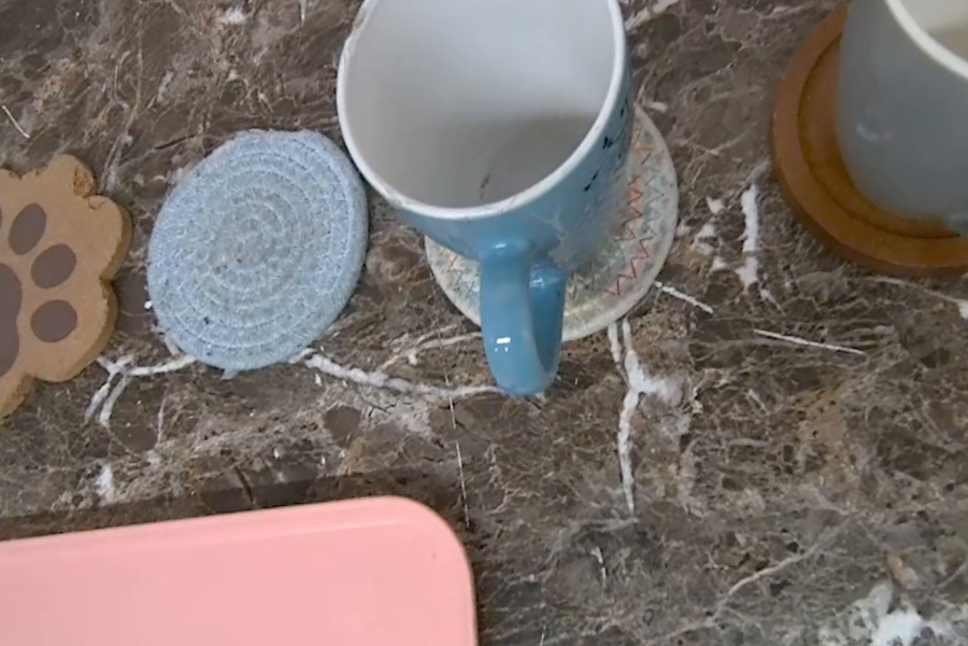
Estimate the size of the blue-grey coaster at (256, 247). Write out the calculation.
Actual size ≈ 10.4 cm
Edges: (256, 130), (256, 367)
Size in pixels = 367 - 130 = 237 px
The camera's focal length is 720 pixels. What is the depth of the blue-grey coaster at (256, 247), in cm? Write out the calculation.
Depth = focal length * actual size / size in pixels = 720 * 10.4 / 237 = 31.6 cm
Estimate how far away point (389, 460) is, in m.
0.295
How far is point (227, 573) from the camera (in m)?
0.294
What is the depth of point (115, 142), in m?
0.357
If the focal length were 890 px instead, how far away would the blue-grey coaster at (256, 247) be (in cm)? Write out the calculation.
Depth = focal length * actual size / size in pixels = 890 * 10.4 / 237 = 39.1 cm
